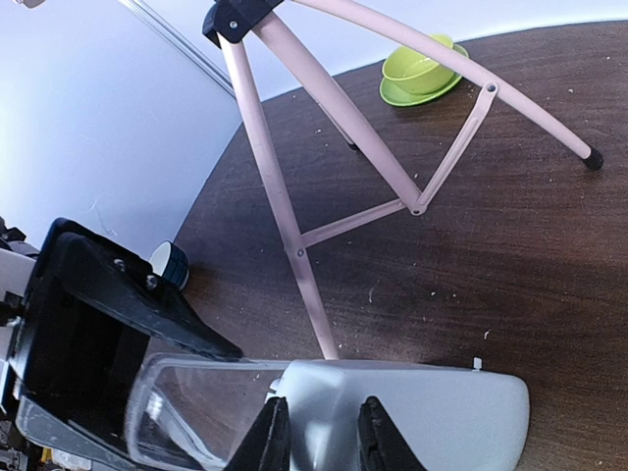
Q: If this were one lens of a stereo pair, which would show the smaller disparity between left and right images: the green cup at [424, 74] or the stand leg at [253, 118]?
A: the green cup
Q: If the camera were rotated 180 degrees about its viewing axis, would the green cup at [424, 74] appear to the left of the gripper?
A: yes
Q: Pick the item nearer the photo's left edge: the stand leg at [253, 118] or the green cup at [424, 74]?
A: the stand leg
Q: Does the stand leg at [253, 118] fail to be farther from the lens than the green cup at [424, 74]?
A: yes
